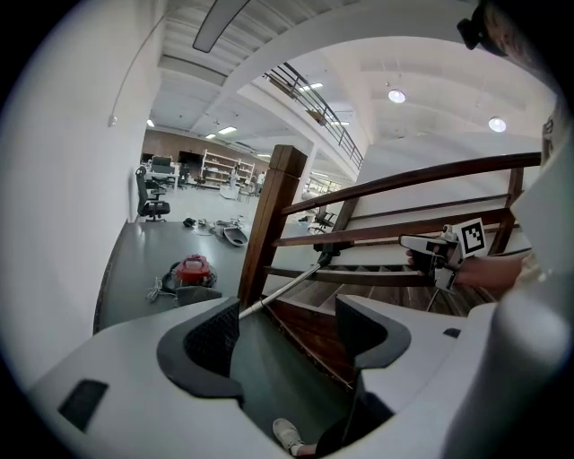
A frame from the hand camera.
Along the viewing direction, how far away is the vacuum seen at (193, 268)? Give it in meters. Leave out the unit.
0.78
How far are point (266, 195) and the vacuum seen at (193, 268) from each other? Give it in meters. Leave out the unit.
0.68
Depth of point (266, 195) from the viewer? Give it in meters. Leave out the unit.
0.80
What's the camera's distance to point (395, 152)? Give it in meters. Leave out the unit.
1.40
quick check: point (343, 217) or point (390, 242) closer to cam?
point (390, 242)
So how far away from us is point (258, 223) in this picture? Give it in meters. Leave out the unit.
0.86
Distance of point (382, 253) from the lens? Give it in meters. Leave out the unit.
1.53
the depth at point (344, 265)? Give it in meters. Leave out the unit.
1.81
